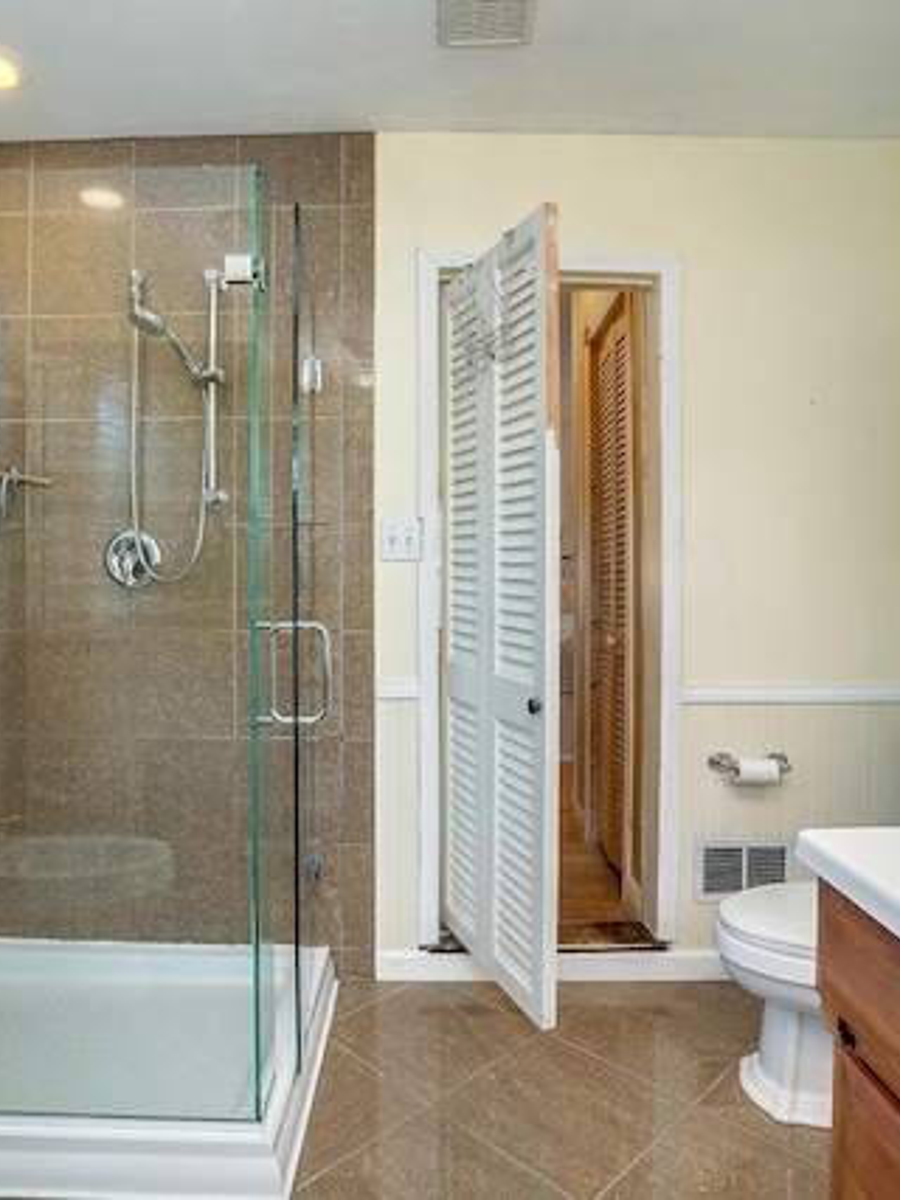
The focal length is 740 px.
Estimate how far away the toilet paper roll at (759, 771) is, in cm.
202.5
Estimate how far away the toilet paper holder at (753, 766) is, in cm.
205.5
